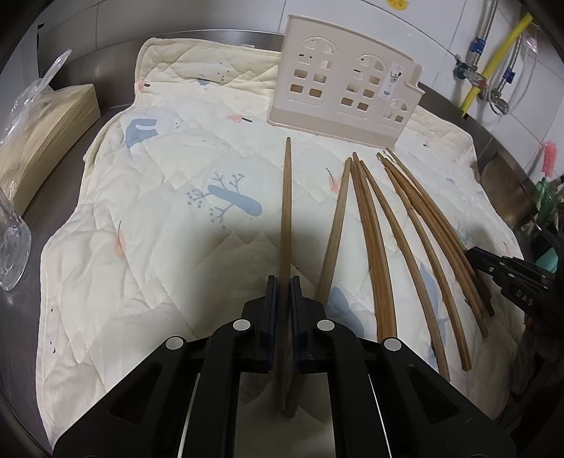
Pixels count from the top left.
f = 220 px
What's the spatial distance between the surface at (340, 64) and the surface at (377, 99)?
Between the surface at (340, 64) and the surface at (377, 99), the distance is 6.6 cm.
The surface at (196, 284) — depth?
The surface at (196, 284) has a depth from the camera of 12.0 cm.
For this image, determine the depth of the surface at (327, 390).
Along the camera's viewing axis, the surface at (327, 390) is 9.6 cm out.
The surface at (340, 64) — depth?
The z-distance from the camera to the surface at (340, 64) is 18.2 cm.
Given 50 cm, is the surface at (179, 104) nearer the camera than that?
yes
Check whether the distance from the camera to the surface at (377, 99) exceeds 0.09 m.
yes
